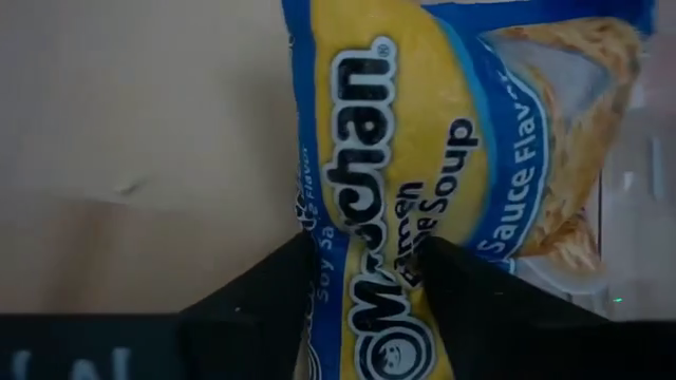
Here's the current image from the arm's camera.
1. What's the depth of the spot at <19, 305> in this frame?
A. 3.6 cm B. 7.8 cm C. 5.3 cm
B
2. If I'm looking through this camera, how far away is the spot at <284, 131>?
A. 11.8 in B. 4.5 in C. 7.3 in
B
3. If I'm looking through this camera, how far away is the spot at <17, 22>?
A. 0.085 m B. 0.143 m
A
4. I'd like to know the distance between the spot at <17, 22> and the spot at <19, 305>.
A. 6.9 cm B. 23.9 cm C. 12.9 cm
A
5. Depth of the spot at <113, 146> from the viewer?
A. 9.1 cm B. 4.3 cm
A
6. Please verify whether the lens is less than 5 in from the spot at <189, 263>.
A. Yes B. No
A
